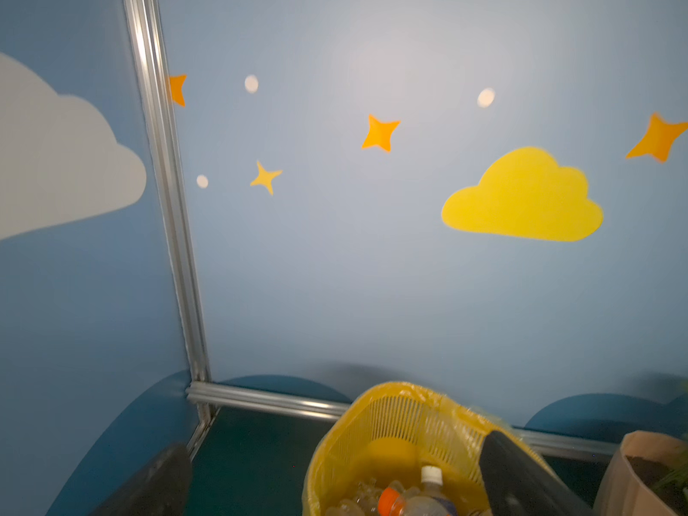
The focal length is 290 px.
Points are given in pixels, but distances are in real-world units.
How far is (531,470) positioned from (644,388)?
0.780 m

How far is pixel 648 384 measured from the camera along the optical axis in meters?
0.586

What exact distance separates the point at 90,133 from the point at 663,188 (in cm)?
81.3

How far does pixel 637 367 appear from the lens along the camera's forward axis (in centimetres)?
57.4

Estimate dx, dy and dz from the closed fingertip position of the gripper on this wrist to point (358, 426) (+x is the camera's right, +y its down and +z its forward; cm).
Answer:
(2.5, 16.6, 30.5)

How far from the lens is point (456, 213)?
50.0cm

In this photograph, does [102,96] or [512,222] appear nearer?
[102,96]

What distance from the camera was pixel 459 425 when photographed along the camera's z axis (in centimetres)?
37.5

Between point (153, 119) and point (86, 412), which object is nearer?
point (86, 412)

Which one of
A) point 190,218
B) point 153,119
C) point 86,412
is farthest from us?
point 190,218

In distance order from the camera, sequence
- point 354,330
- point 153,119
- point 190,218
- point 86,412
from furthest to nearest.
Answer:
1. point 354,330
2. point 190,218
3. point 153,119
4. point 86,412

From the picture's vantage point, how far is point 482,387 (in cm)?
61.9

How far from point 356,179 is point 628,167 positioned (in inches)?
15.77

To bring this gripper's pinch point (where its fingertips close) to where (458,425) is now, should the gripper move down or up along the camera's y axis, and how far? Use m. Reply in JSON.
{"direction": "down", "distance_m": 0.150}

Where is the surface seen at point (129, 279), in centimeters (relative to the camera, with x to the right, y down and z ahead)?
(-34.9, 3.4, 45.1)

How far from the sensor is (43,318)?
0.322 metres

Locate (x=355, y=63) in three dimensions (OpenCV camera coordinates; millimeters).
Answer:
(16, -260, 439)

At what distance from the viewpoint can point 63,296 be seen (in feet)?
1.135

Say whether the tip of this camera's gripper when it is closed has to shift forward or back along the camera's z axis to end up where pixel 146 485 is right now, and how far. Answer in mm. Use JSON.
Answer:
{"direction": "back", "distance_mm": 23}

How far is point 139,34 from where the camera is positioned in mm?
422

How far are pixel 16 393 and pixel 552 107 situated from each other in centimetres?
75.9

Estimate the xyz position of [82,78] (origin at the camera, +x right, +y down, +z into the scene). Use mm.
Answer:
(-324, -207, 358)

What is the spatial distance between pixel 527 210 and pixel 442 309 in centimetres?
21.0

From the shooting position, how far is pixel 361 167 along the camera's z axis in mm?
487

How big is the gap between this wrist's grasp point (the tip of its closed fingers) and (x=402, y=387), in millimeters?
356

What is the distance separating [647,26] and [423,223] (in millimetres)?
343

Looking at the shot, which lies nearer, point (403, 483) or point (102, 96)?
point (102, 96)
